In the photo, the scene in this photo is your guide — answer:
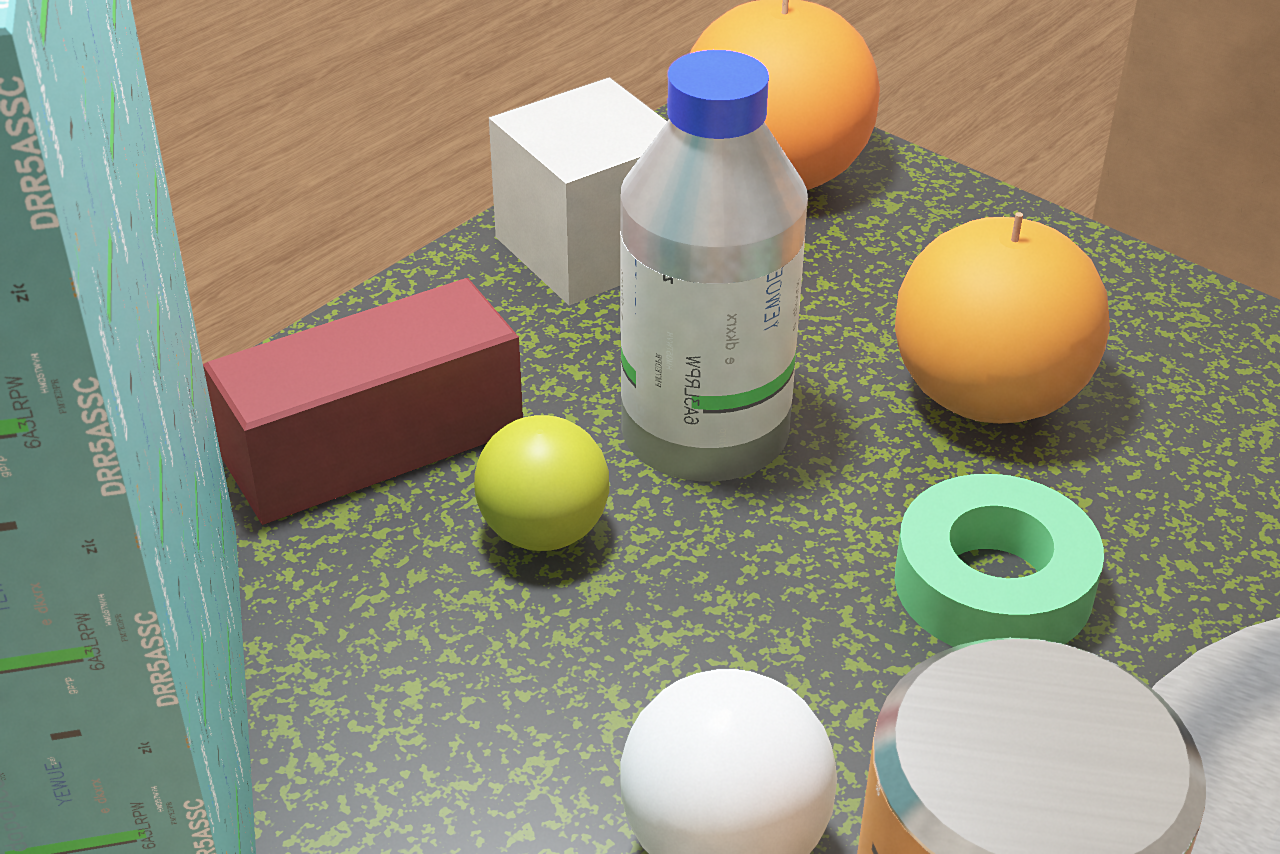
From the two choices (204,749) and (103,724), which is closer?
(103,724)

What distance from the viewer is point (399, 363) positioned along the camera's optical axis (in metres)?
0.574

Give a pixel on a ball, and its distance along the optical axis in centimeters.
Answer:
(541, 483), 54.2 centimeters

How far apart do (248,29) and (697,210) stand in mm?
2329

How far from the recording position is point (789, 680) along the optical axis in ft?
1.737

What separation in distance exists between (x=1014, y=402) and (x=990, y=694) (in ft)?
0.775

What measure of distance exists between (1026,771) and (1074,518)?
0.710ft

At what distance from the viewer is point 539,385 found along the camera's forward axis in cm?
63.4

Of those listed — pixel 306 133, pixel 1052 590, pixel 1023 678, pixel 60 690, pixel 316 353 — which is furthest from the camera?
pixel 306 133

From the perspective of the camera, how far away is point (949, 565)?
21.24 inches

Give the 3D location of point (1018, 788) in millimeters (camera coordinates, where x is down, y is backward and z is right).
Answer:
(71, -348, 74)

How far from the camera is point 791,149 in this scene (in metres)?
0.686

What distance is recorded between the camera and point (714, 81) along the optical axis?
0.525 metres

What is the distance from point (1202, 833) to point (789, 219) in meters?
0.212

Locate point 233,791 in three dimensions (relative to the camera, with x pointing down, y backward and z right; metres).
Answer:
(0.090, -0.438, -0.100)

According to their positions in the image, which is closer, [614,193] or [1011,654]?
[1011,654]

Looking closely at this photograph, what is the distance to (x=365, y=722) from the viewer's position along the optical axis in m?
0.516

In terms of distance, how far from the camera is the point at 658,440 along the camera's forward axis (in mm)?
591
